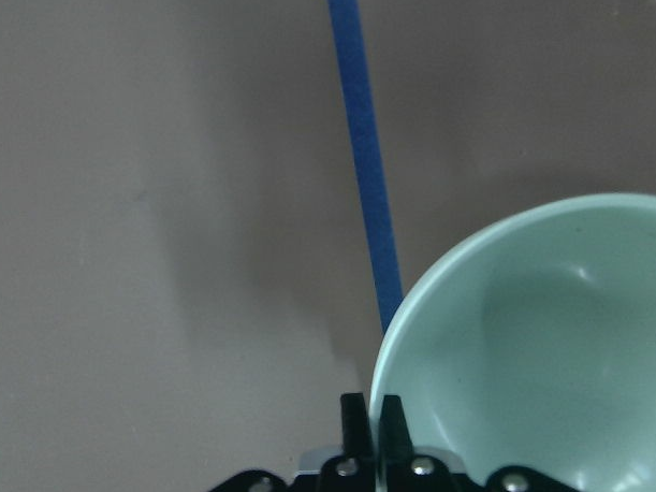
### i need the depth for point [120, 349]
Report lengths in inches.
Around 7.6 inches

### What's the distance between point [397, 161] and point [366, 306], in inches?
Around 2.2 inches

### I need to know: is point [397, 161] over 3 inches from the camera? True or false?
True

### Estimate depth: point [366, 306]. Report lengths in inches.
Around 7.6 inches

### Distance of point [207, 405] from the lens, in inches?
Around 7.7 inches

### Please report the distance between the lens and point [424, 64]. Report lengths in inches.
Around 6.9 inches

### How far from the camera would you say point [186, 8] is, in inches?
Around 6.8 inches

